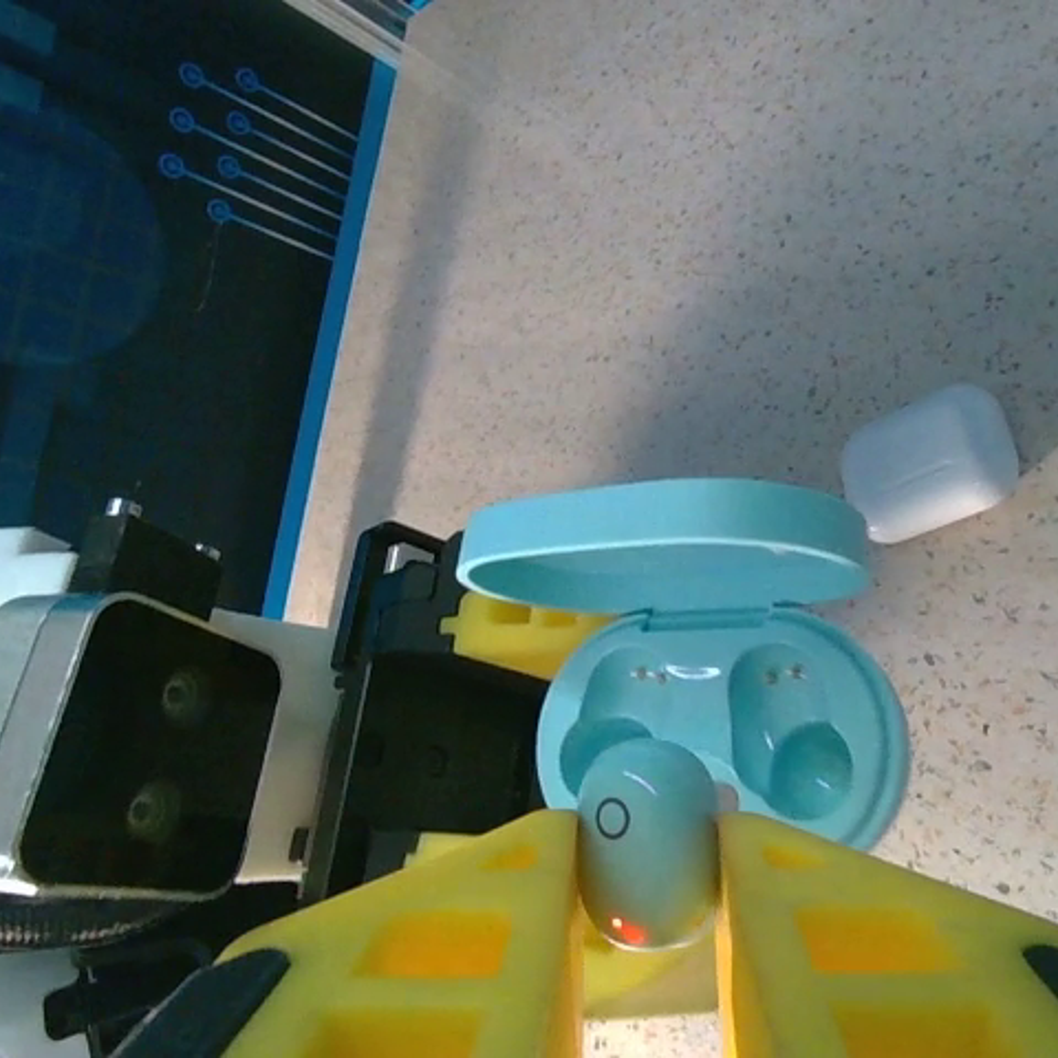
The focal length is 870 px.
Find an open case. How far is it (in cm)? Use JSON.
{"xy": [721, 719], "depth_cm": 12.6}
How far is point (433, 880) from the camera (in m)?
0.075
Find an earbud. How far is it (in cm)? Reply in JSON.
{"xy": [642, 851], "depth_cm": 8.5}
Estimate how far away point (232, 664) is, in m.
0.145
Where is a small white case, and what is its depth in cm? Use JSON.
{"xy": [931, 463], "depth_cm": 28.5}
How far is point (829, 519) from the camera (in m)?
0.103
